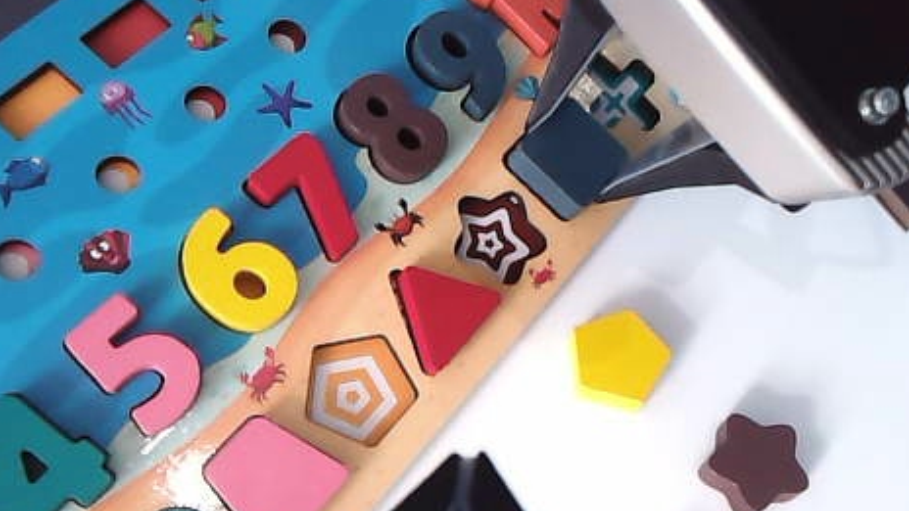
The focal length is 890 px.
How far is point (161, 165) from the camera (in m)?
0.28
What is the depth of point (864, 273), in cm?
35.2
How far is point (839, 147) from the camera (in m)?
0.17
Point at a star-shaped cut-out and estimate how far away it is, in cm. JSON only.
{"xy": [753, 466], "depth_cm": 30.1}
